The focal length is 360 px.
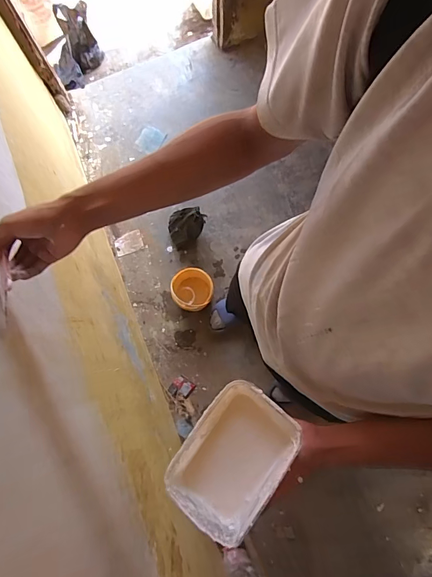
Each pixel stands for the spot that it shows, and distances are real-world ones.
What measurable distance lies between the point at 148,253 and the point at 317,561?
1316 millimetres

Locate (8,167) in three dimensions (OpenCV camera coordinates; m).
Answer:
(-0.425, -0.247, 0.712)

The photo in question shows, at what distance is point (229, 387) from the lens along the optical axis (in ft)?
1.61

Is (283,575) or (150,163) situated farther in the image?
(283,575)

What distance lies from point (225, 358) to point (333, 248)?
1201 millimetres

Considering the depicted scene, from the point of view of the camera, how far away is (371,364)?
36.6 centimetres

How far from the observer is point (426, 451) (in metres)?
0.43

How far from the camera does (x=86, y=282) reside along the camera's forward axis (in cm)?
100.3

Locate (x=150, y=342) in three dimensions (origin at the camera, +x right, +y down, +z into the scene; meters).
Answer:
(-0.272, 0.218, 1.463)

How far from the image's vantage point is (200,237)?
1.54 meters

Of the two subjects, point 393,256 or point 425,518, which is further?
point 425,518

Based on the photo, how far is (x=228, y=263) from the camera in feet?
5.08

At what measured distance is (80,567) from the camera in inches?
17.74

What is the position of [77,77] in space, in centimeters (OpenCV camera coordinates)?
(-63.9, -96.7, 162.6)

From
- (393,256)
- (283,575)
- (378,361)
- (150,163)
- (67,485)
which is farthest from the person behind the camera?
(283,575)

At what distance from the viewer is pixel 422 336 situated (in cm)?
28.3

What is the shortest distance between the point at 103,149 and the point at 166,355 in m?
0.96

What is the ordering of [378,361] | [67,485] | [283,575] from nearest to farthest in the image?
[378,361], [67,485], [283,575]

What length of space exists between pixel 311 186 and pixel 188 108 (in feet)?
2.19

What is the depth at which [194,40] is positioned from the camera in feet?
5.60

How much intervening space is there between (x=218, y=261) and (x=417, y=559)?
50.45 inches

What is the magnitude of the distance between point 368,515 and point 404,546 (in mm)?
147

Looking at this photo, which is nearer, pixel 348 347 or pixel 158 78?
pixel 348 347
